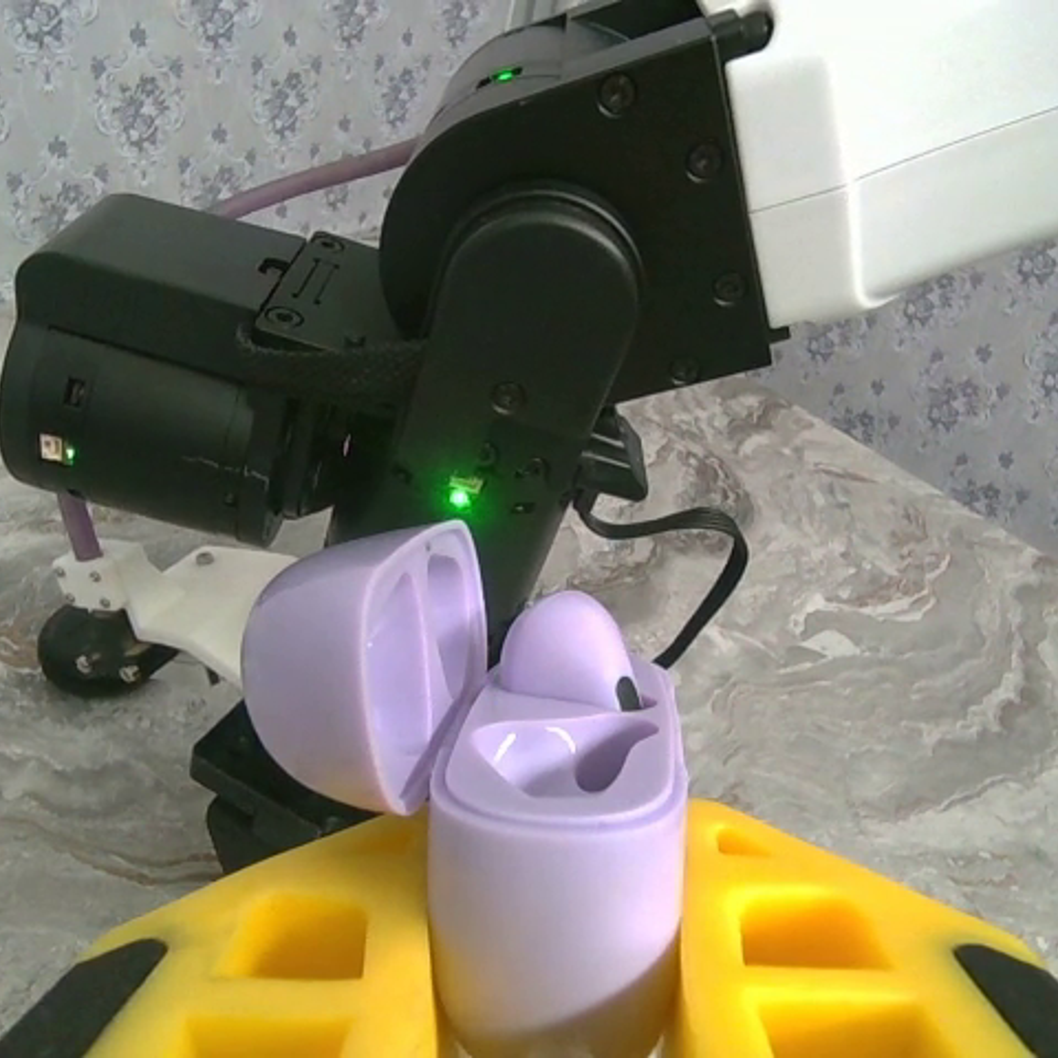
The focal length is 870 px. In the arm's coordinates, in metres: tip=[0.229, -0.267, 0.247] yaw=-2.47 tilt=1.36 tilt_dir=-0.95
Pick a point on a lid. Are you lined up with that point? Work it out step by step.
Lid: pixel (364, 649)
Where the gripper would land if it went straight down: (556, 855)
Error right in the picture ≈ -0.023 m
Error up in the picture ≈ -0.005 m (measured in the arm's xy plane; from this camera angle, the point appears above the landing spot)
Picture right, in the arm's axes = (cos(yaw), sin(yaw)) = (cos(-2.47), sin(-2.47)) = (-0.783, -0.622)
Picture up, in the arm's axes = (-sin(yaw), cos(yaw)) = (0.622, -0.783)
Move = error right × picture right + error up × picture up = -0.023 × (-0.783, -0.622) + (-0.005) × (0.622, -0.783) = (0.015, 0.018) m
Goal = tip + move = (0.229, -0.267) + (0.015, 0.018) = (0.244, -0.249) m
Distance to move = √(0.015² + 0.018²) = 0.023 m
Lined up (within 0.02 m)? 0.023 ≥ 0.02, so no
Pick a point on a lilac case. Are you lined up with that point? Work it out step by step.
Lilac case: pixel (549, 772)
Where the gripper would land if it went straight down: (556, 855)
Error right in the picture ≈ -0.005 m
Error up in the picture ≈ -0.005 m (measured in the arm's xy plane; from this camera angle, the point appears above the landing spot)
Picture right, in the arm's axes = (cos(yaw), sin(yaw)) = (cos(-2.47), sin(-2.47)) = (-0.783, -0.622)
Picture up, in the arm's axes = (-sin(yaw), cos(yaw)) = (0.622, -0.783)
Move = error right × picture right + error up × picture up = -0.005 × (-0.783, -0.622) + (-0.005) × (0.622, -0.783) = (0.001, 0.007) m
Goal = tip + move = (0.229, -0.267) + (0.001, 0.007) = (0.230, -0.260) m
Distance to move = √(0.001² + 0.007²) = 0.007 m
Lined up (within 0.02 m)? 0.007 < 0.02, so yes
